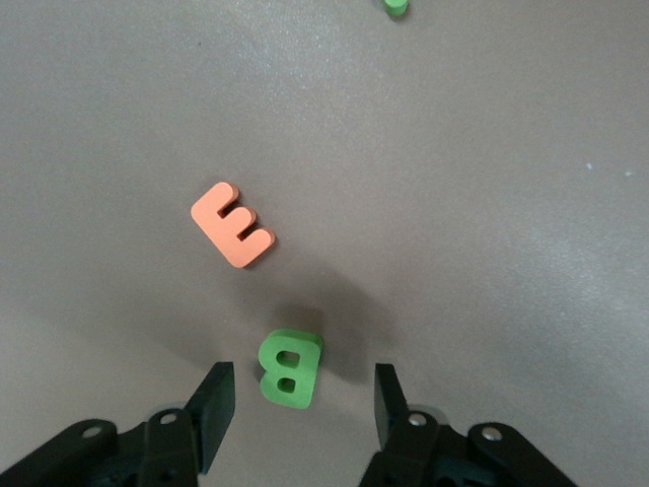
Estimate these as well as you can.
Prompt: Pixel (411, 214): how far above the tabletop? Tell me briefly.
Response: It's 0 centimetres up.

